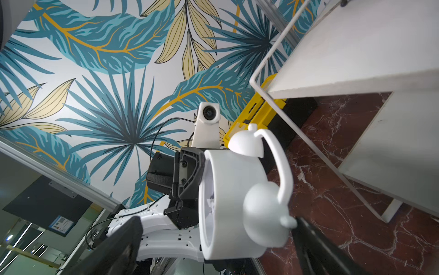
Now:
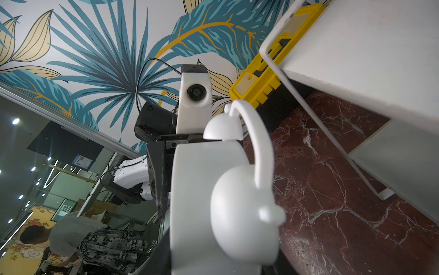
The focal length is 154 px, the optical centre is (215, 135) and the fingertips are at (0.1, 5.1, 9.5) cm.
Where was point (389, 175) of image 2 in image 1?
[384, 180]
